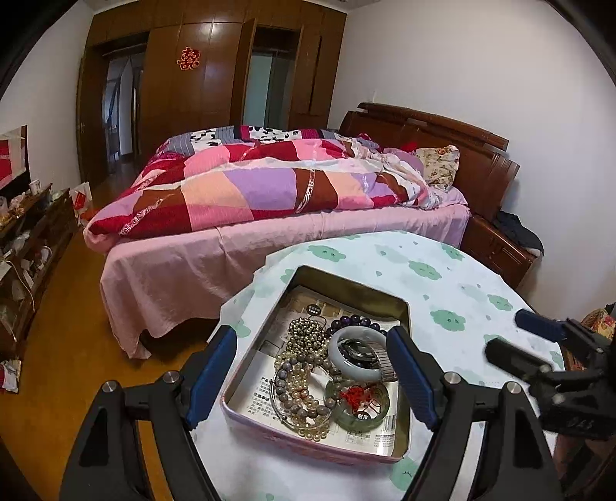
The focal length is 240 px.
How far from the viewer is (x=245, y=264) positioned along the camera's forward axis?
74.8 cm

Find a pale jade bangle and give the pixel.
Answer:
(356, 353)

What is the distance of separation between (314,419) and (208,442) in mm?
98

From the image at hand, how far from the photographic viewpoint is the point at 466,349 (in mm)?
273

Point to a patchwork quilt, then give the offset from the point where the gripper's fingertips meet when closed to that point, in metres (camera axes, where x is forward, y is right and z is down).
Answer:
[270, 189], offset (0.646, -0.138, -0.296)

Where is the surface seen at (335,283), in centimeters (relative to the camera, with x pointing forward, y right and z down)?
(29.8, 3.2, 2.3)

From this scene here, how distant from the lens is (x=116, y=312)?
0.58m

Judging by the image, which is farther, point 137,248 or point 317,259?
point 137,248

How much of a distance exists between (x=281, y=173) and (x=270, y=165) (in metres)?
0.11

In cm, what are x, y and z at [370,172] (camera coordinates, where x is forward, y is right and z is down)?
(111.2, 30.3, -47.1)

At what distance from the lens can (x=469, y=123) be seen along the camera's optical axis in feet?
4.42

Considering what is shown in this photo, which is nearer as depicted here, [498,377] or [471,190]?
[498,377]

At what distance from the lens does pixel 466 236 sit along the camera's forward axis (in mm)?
1335

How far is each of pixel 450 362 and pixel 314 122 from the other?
3.53 m

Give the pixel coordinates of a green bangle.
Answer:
[356,407]

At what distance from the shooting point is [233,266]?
732mm

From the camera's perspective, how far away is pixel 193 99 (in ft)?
6.89

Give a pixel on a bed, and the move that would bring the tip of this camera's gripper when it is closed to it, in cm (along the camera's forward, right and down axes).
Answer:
[293, 231], offset (66.6, -5.8, -14.9)

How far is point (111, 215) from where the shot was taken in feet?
1.80

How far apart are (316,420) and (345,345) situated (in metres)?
0.09

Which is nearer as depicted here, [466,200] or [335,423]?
[335,423]

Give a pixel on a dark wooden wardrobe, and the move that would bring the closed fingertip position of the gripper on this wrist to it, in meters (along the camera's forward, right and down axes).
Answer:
(216, 77), offset (1.928, -1.161, -2.352)
